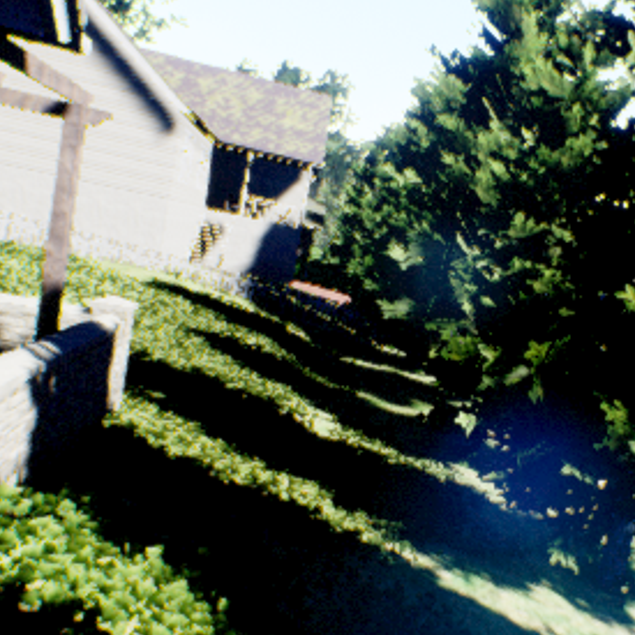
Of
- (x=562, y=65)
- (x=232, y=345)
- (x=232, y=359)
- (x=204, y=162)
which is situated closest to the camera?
(x=562, y=65)

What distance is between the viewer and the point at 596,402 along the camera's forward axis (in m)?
8.25

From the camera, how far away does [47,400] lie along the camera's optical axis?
7.20 metres

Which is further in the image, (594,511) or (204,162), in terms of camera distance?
(204,162)

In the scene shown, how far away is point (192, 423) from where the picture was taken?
454 inches

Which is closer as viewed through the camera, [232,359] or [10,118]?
[232,359]

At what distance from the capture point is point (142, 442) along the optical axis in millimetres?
9870

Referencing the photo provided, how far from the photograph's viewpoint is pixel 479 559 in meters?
8.82

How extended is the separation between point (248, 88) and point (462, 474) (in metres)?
34.7

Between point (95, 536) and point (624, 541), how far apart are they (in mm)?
6565

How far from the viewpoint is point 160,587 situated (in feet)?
17.0

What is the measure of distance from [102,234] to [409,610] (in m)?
26.1

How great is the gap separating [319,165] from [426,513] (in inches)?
1251

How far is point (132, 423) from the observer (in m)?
10.7

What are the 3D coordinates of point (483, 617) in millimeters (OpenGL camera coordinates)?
(1648, -2996, -7000)

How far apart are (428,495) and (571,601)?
3.38 metres

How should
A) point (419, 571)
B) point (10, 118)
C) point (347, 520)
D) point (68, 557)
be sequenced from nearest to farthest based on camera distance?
point (68, 557) → point (419, 571) → point (347, 520) → point (10, 118)

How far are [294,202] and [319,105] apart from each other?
5.99m

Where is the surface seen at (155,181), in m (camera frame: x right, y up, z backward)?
(-5.74, 5.03, -30.42)

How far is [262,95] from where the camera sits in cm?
4354

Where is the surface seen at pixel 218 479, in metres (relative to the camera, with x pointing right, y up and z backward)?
(-1.07, -1.90, -8.93)

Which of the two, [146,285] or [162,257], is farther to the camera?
[162,257]

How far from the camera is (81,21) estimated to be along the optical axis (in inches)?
235
